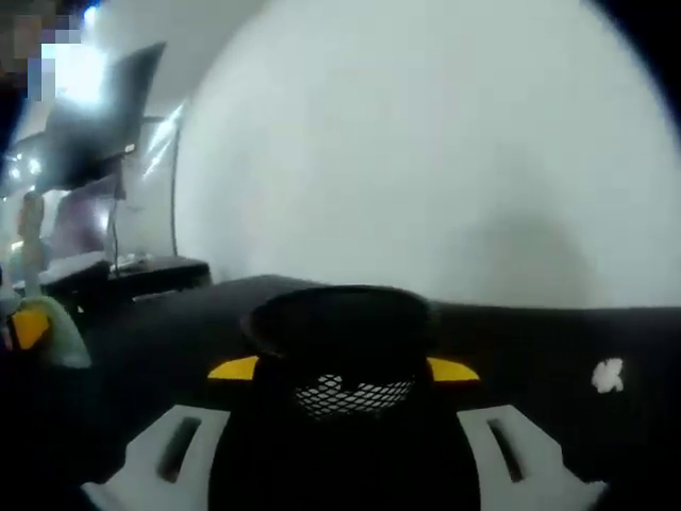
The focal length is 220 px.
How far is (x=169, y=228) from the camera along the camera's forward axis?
1757 mm

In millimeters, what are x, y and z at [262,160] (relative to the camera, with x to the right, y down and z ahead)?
(-251, -310, 632)

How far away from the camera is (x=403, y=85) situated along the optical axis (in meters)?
0.33

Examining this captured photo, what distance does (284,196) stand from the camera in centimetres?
58.7

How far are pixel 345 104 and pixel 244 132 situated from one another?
0.48 meters

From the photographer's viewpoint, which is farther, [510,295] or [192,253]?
[192,253]

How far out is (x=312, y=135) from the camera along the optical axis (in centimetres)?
49.0

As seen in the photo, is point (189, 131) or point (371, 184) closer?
point (371, 184)

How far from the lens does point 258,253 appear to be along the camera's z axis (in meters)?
0.72

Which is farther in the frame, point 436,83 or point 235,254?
point 235,254

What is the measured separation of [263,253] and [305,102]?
1.572ft

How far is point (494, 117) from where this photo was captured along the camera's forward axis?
24.4 cm

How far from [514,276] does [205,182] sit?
129.3 centimetres

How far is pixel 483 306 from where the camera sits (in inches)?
12.20

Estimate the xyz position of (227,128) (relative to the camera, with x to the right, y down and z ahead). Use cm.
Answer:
(-50.2, -57.1, 77.4)

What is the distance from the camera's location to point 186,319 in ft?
1.00

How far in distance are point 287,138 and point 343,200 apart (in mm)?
268
